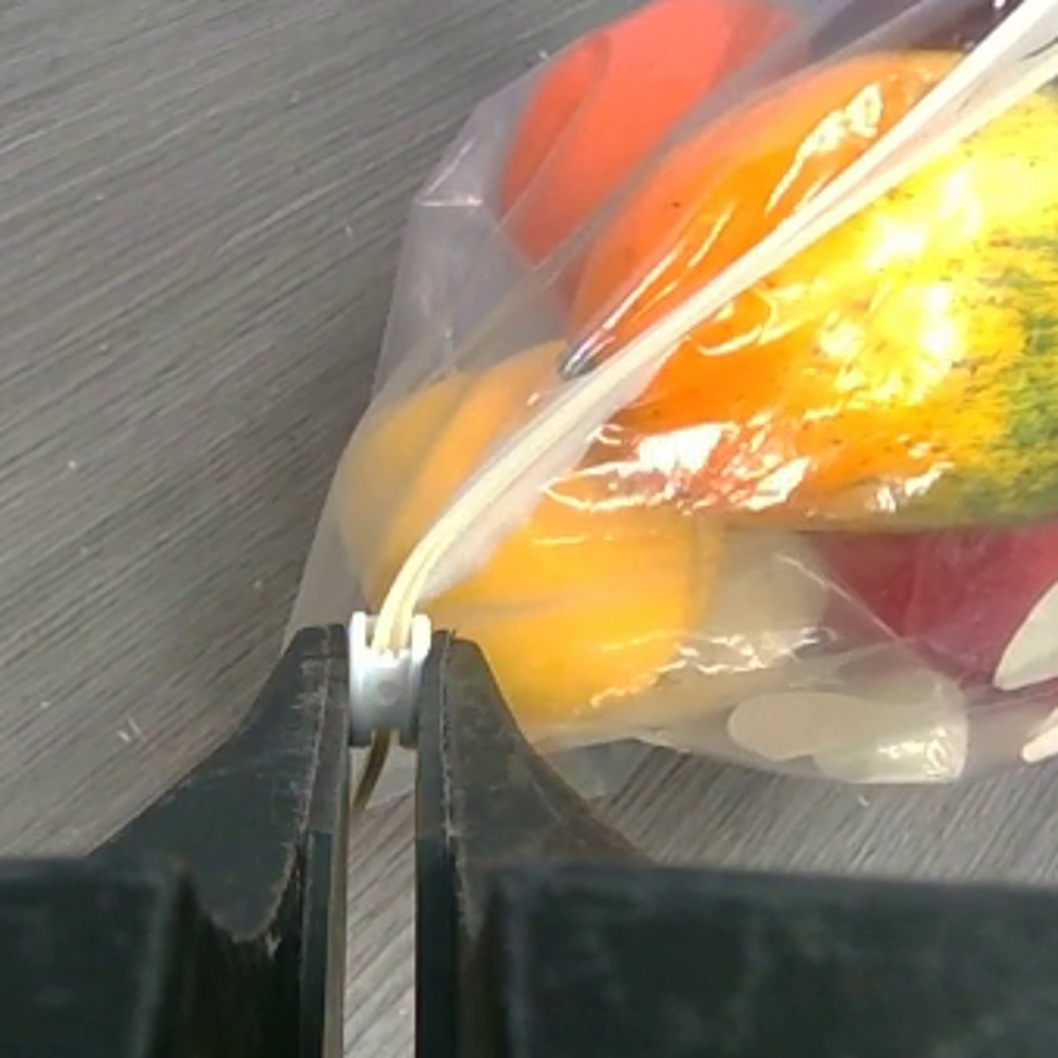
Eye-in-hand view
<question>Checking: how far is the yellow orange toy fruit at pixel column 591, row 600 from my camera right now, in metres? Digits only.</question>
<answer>0.161</answer>
